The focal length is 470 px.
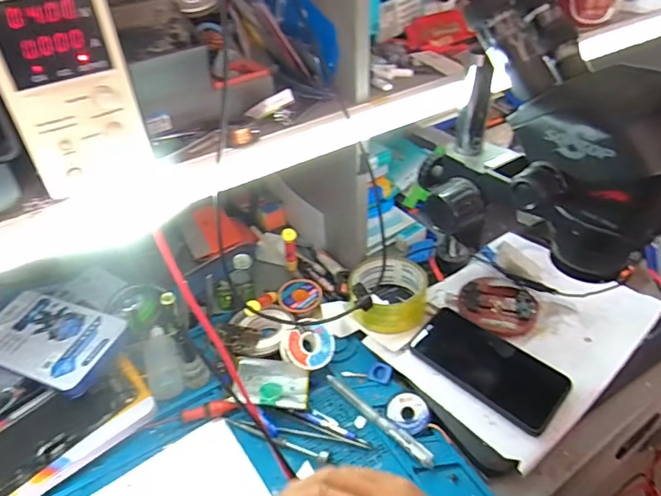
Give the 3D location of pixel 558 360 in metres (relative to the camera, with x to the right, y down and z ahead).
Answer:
(0.241, 0.119, 0.508)

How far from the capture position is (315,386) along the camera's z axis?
525 mm

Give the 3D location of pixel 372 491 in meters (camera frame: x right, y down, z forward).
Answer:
(0.026, 0.148, 0.293)

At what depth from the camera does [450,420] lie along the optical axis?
1.534ft

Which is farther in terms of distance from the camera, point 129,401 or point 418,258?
point 418,258

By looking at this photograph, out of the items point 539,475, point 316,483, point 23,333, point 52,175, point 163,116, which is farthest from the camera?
point 23,333

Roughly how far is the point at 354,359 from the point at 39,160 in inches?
14.87

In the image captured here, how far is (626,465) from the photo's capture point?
79.4cm

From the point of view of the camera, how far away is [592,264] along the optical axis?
1.422 feet

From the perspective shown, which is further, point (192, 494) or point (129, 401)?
point (129, 401)

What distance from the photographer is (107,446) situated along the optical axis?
46.2 cm

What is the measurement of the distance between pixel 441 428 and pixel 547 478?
0.100 metres

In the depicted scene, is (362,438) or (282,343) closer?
(362,438)

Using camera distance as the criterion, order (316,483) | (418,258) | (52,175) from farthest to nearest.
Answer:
(418,258) > (52,175) > (316,483)

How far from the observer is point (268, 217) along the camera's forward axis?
2.411ft

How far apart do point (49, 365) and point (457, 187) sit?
46.0 cm

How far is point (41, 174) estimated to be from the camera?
331 millimetres

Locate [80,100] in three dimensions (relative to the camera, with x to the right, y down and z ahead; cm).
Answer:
(-17.7, -10.4, 32.1)

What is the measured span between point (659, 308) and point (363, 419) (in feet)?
1.220

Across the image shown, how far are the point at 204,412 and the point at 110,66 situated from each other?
1.112 feet

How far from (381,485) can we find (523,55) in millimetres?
343

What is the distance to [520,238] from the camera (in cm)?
67.3

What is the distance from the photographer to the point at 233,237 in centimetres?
68.6
